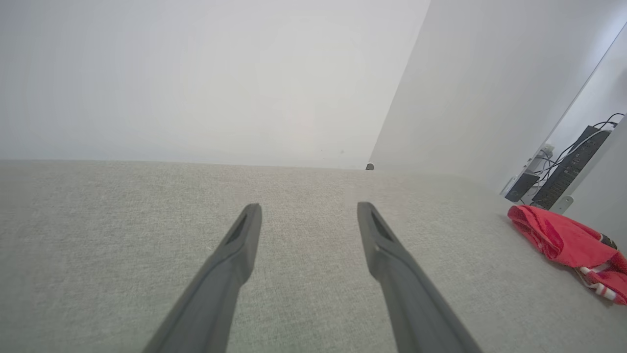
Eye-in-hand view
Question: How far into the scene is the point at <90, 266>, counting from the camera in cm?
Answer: 16.9 centimetres

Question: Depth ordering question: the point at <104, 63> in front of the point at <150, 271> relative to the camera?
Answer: no

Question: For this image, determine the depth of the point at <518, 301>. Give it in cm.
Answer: 22.6 centimetres

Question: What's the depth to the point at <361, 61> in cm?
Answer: 56.9 centimetres

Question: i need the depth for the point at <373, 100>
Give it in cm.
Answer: 63.4 centimetres

